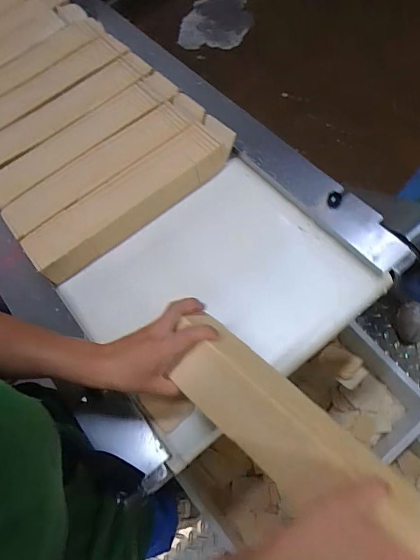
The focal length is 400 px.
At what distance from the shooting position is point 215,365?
17.87 inches

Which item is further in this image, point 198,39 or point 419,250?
point 198,39

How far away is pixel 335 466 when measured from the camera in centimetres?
39.5

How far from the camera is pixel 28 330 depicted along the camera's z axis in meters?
0.47

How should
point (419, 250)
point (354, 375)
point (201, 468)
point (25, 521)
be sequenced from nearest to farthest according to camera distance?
point (25, 521), point (419, 250), point (354, 375), point (201, 468)

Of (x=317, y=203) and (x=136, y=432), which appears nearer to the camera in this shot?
(x=136, y=432)

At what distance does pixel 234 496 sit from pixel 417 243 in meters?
0.84

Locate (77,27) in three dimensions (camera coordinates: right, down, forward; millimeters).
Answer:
(-277, -531, 834)

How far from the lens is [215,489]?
1091 millimetres

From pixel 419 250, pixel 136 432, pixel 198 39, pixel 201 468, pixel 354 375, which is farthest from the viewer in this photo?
pixel 198 39

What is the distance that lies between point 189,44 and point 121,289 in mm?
1621

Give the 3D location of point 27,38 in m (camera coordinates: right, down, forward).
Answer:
(-0.399, -0.527, 0.867)

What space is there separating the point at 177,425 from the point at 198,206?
1.200 feet

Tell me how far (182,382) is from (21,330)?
200 millimetres

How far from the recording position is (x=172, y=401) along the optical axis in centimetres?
56.0

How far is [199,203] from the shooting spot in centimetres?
70.3

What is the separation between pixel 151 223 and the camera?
0.70 metres

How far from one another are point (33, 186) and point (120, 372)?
0.41 meters

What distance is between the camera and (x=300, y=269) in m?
0.65

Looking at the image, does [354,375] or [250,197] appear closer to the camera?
[250,197]

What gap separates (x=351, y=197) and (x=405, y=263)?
0.14m

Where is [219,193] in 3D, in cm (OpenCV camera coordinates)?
(1.6, -15.1, 69.3)

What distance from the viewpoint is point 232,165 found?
2.294 ft
